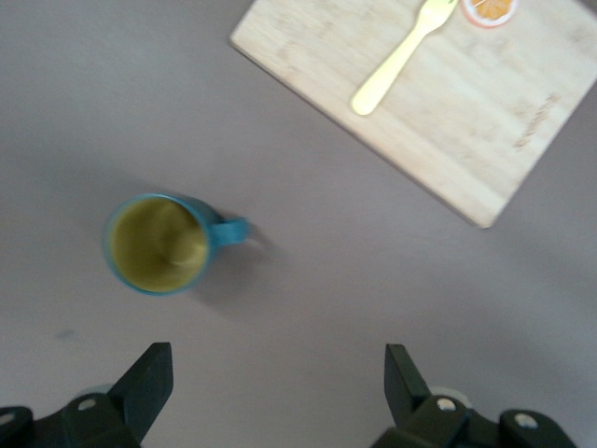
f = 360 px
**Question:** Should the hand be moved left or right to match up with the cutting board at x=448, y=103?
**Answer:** For the cutting board at x=448, y=103, it's right.

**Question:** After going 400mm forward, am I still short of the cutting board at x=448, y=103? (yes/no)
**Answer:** no

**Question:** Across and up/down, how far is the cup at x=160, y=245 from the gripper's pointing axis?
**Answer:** Aligning the claw with the cup at x=160, y=245 in the end effector's frame takes 137mm to the left and 26mm up.

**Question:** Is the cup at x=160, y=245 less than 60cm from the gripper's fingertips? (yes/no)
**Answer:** yes

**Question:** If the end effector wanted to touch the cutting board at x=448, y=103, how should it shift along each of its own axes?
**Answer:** The gripper should go 160mm to the right, 171mm up and 220mm forward.

